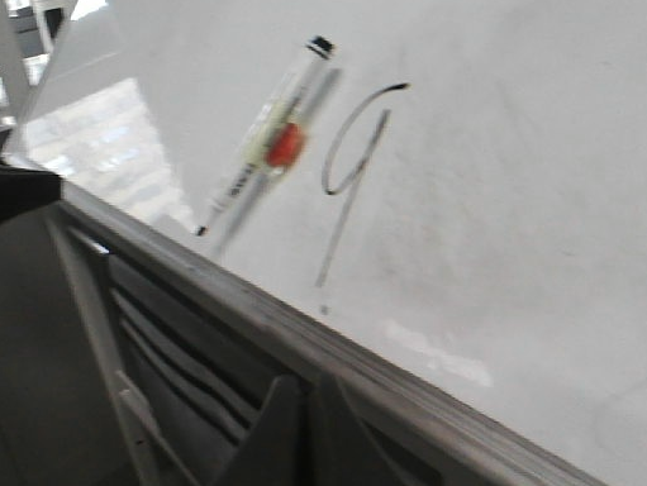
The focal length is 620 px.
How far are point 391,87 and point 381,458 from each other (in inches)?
10.94

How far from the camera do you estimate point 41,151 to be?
0.704m

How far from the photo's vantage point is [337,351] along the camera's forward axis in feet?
0.979

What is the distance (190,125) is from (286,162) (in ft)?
0.440

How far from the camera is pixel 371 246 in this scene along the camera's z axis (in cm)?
31.0

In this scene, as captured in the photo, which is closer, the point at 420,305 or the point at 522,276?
the point at 522,276

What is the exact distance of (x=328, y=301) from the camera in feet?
1.042

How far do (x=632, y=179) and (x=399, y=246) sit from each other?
103 mm

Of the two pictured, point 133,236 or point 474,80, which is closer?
point 474,80

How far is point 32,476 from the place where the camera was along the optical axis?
3.962 feet

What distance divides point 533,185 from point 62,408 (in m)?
1.169

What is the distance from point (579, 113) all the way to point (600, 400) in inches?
4.50

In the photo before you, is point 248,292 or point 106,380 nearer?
point 248,292

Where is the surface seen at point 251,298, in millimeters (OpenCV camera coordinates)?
(-42, 32, 358)

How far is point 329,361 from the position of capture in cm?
29.6

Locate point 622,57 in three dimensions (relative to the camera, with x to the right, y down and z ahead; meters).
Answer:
(0.118, -0.073, 0.252)

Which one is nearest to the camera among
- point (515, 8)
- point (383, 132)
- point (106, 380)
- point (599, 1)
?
point (599, 1)

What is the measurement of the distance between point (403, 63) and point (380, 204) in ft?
0.262

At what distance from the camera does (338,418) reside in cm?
9.3

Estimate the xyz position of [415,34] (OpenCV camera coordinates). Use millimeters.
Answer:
(49, -111, 335)

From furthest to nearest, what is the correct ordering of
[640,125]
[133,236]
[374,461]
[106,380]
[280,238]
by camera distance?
[106,380] > [133,236] > [280,238] > [640,125] > [374,461]

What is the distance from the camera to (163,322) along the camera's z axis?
59.9cm

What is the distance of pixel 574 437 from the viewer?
21.8 centimetres
